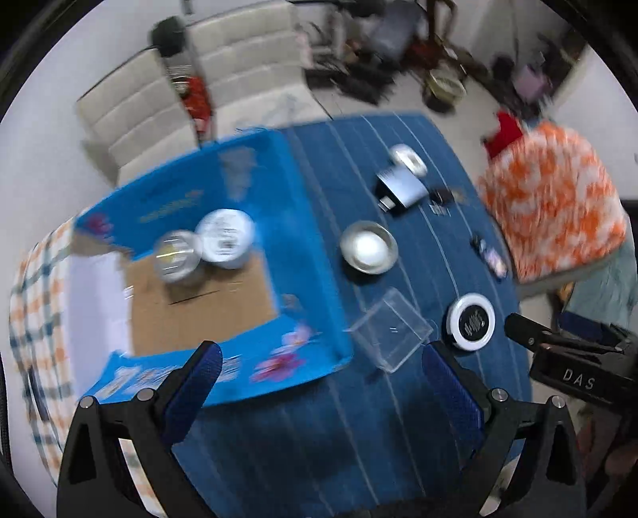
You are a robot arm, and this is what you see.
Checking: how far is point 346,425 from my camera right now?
25.2 centimeters
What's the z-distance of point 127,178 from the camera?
69.1 centimeters
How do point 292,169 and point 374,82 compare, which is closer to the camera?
point 292,169
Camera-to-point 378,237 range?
29.1 centimeters
